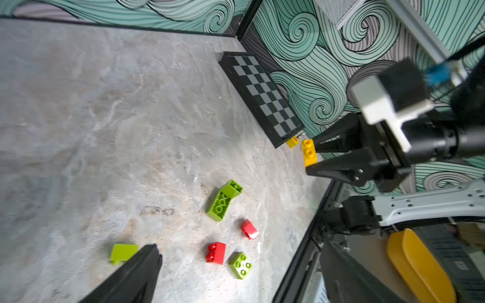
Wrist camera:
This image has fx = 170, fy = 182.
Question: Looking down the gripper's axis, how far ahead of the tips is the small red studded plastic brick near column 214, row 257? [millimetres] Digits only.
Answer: 130

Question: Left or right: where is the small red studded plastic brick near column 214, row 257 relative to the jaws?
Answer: left

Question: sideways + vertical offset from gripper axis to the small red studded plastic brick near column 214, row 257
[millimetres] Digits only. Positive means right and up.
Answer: -43, -200

